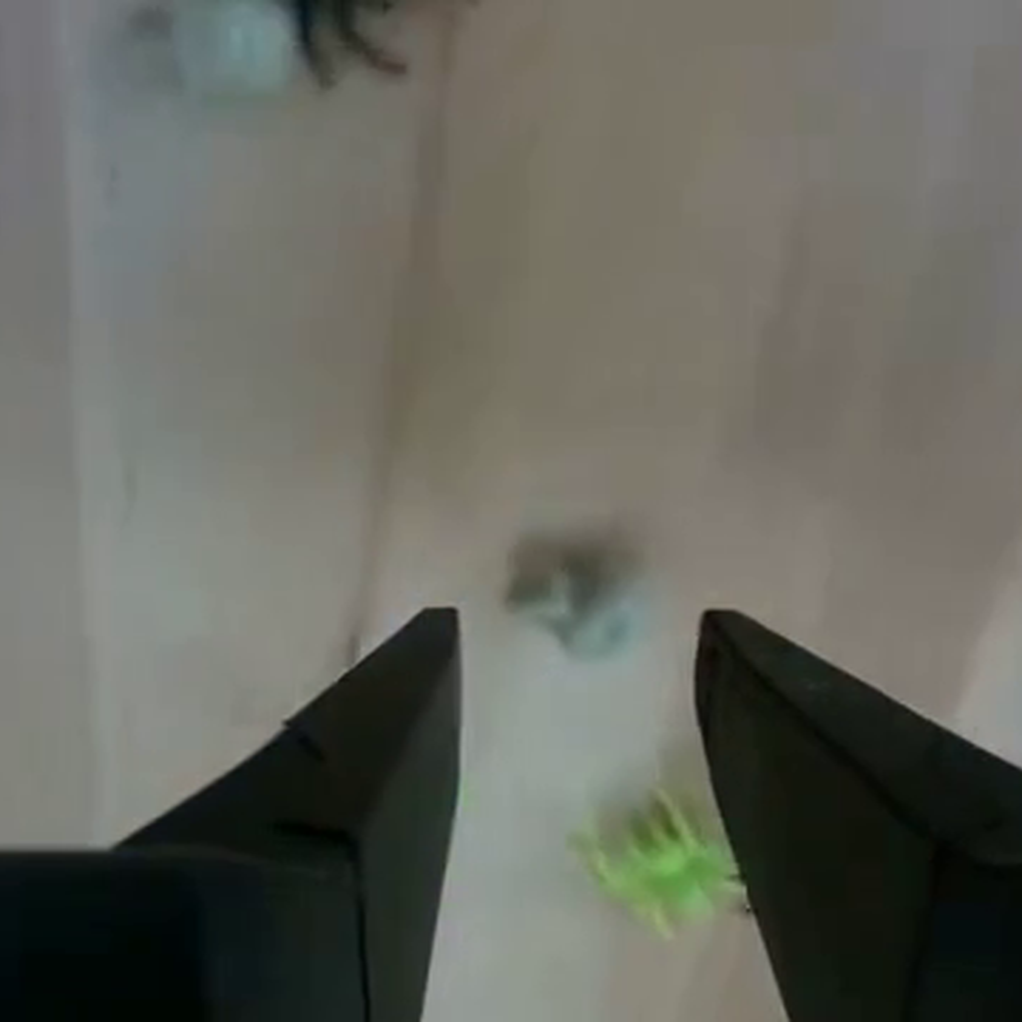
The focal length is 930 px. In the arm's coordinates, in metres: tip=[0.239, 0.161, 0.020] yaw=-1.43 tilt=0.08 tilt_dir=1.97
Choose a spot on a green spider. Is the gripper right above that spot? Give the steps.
Green spider: at (662, 867)
Going straight down, the gripper lands at: (598, 569)
Error right in the picture ≈ 0.013 m
Error up in the picture ≈ -0.055 m
Picture right, in the arm's axes = (cos(yaw), sin(yaw)) = (cos(-1.43), sin(-1.43)) = (0.140, -0.990)
Picture up, in the arm's axes = (-sin(yaw), cos(yaw)) = (0.990, 0.140)
Move = error right · picture right + error up · picture up = 0.013 · (0.140, -0.990) + (-0.055) · (0.990, 0.140) = (-0.053, -0.021) m
Target = tip + move = (0.239, 0.161) + (-0.053, -0.021) = (0.186, 0.140) m
Length of the move = √((-0.053)² + (-0.021)²) = 0.057 m
Lined up (within 0.02 m)? 0.057 ≥ 0.02, so no
